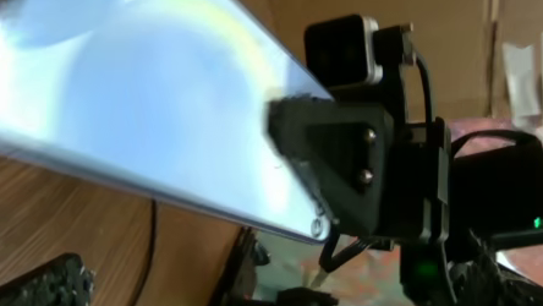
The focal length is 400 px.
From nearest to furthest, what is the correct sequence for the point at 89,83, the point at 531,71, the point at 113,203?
1. the point at 89,83
2. the point at 113,203
3. the point at 531,71

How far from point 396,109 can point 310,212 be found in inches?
3.72

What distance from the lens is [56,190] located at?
34.0cm

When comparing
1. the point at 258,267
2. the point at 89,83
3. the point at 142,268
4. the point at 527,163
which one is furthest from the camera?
the point at 258,267

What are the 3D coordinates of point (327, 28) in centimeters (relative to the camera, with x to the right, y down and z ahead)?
(3.4, -7.6, 24.0)

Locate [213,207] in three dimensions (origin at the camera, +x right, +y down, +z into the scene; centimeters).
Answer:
(-2.0, 1.8, 13.7)

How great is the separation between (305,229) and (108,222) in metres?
0.279

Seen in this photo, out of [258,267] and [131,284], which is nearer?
[131,284]

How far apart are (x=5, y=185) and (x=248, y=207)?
0.240 m

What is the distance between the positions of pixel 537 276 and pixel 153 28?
134.0cm

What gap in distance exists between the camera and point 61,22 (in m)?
0.095

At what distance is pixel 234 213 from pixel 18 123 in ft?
0.249

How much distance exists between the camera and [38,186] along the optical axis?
0.324 metres

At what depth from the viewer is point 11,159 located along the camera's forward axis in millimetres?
304

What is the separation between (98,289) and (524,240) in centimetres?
35.5

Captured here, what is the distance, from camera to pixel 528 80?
2.542ft

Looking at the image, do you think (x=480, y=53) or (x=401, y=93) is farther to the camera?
(x=480, y=53)

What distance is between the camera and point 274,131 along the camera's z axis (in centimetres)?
15.9

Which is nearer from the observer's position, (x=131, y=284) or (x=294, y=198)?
(x=294, y=198)

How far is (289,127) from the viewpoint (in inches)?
6.35

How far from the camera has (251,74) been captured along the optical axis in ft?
0.495

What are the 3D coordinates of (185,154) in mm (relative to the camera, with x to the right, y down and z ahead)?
(-27, 0, 126)

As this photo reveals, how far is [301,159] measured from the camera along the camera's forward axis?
0.167 metres
